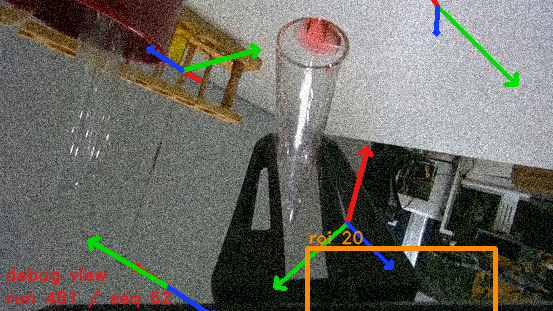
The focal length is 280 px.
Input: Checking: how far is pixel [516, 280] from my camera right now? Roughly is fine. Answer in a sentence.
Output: Relative to the camera, pixel [516, 280] sits at a depth of 9 feet.
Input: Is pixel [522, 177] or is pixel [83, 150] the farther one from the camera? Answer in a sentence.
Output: As for pixel [522, 177] and pixel [83, 150], the farther away is pixel [522, 177].
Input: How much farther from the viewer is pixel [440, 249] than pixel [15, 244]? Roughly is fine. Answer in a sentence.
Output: The range offset of pixel [440, 249] beyond pixel [15, 244] is 9 feet.
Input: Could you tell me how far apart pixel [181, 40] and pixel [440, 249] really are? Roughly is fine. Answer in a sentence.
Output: The actual distance between pixel [181, 40] and pixel [440, 249] is close to 12 feet.
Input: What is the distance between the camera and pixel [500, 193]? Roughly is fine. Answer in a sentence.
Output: The camera is separated from pixel [500, 193] by 8 feet.
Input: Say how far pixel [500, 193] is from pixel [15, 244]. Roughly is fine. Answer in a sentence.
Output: Going straight from pixel [500, 193] to pixel [15, 244] covers 10 feet.
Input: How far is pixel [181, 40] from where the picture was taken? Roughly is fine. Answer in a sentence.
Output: In this image, the depth of pixel [181, 40] is roughly 1 foot.
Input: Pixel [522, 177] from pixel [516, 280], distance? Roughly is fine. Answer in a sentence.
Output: Pixel [522, 177] and pixel [516, 280] are 5 feet apart.
